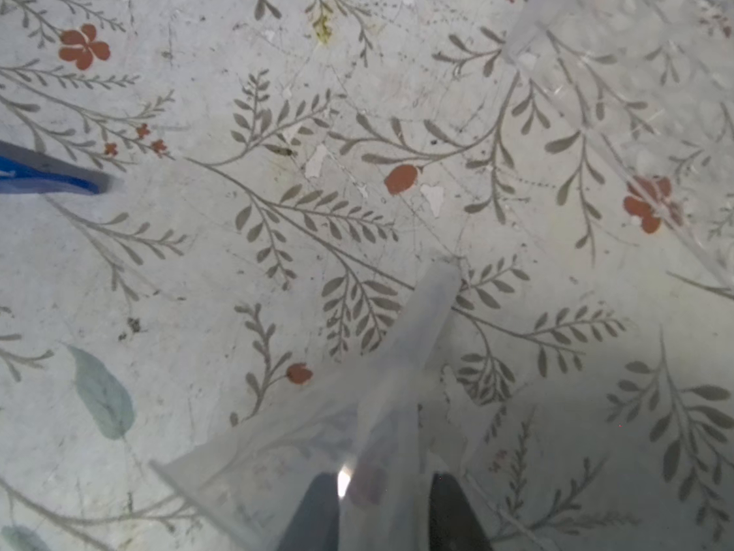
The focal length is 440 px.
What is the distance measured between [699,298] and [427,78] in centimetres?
10.6

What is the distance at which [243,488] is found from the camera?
11.8 centimetres

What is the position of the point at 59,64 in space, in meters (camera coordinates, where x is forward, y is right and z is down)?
(0.131, -0.091, -0.059)

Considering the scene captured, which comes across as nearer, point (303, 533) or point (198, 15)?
point (303, 533)

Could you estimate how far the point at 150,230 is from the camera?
126 mm

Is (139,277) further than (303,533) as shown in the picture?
Yes

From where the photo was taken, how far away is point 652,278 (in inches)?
5.16

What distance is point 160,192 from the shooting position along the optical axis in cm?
12.8

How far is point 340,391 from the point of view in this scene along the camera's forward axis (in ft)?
0.403

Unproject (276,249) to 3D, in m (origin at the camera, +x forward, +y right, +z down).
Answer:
(0.127, -0.026, -0.007)

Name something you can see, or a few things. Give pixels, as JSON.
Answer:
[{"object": "small clear vessel", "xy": [413, 355]}]

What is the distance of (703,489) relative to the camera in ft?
0.407

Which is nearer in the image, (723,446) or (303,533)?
(303,533)

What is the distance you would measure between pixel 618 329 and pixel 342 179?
9.2cm

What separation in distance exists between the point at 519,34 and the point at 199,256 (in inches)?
4.61

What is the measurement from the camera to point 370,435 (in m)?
0.120

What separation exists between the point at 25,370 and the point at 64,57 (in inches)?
3.34

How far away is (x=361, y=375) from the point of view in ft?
0.406
